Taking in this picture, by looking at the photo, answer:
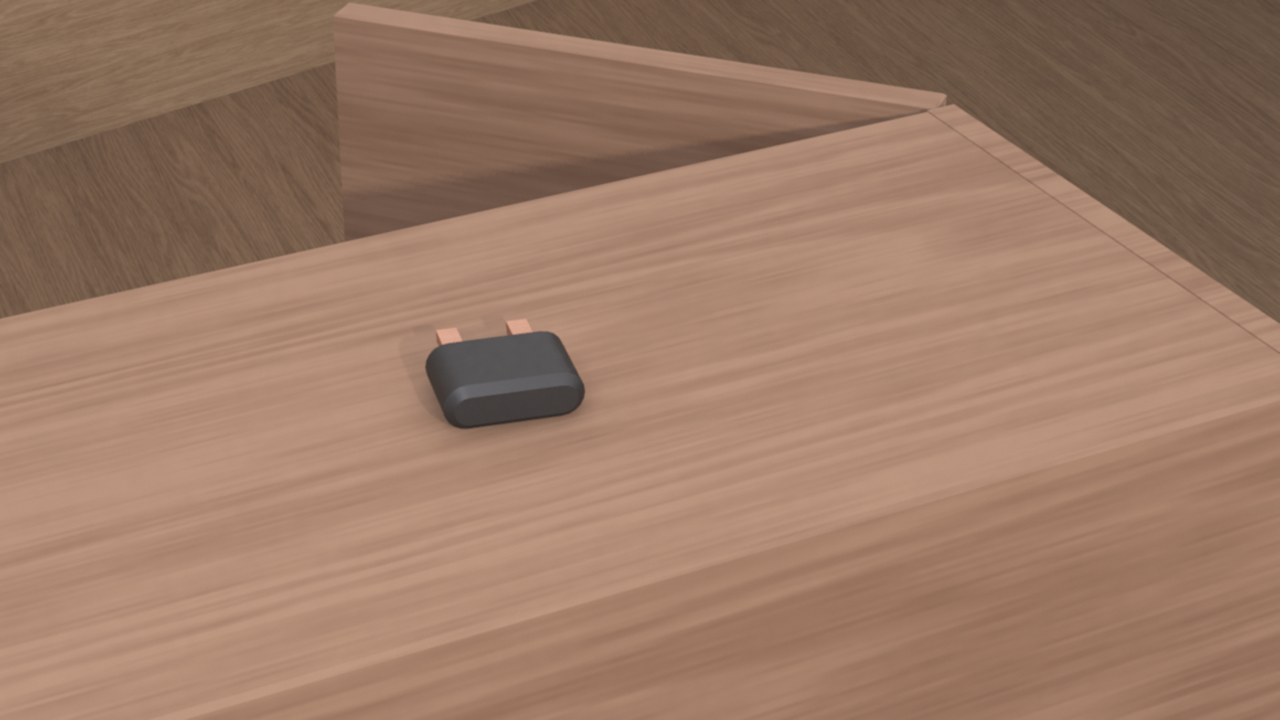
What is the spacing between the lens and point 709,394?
0.825m

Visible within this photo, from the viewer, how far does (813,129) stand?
1028 mm

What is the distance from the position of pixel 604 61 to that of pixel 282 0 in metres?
3.190

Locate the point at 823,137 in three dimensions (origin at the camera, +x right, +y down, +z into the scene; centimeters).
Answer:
(6.6, -8.0, 98.3)

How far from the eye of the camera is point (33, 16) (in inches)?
153.22

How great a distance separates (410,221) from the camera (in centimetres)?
111.3

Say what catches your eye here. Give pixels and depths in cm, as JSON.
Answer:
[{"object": "plug", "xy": [503, 377], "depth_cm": 80.3}]

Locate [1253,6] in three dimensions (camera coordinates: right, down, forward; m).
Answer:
(1.004, -0.579, 4.490)

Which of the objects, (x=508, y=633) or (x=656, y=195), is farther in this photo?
(x=656, y=195)

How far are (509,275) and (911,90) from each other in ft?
0.675

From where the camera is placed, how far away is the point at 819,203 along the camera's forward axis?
36.90 inches

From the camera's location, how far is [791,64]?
4276 mm

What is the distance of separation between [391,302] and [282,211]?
298.5 centimetres

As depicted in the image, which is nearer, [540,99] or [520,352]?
[520,352]

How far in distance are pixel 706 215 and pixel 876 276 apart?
7.0cm

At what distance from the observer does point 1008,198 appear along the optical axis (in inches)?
37.05

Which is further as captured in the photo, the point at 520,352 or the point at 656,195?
the point at 656,195

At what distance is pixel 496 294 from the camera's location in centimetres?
87.9
